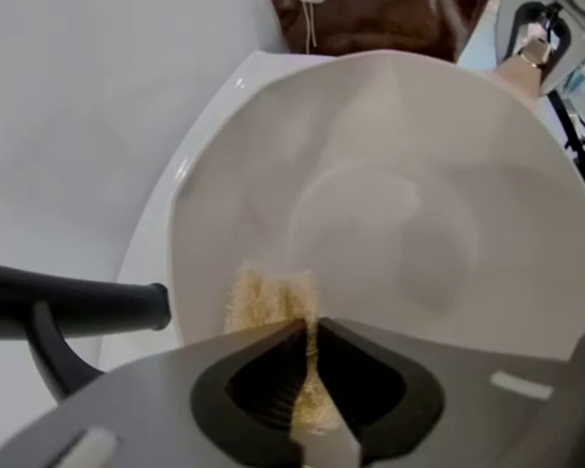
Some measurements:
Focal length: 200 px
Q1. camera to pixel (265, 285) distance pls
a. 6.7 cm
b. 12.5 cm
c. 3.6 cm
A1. b

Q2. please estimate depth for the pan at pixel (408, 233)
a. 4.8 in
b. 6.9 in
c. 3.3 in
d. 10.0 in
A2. b

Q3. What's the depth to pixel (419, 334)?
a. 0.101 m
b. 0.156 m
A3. b

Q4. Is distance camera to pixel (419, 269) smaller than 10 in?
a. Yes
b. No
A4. a

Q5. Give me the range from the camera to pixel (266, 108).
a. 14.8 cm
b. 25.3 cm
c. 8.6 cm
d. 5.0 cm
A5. a

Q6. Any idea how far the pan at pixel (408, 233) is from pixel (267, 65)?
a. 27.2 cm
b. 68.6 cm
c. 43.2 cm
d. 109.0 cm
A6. a

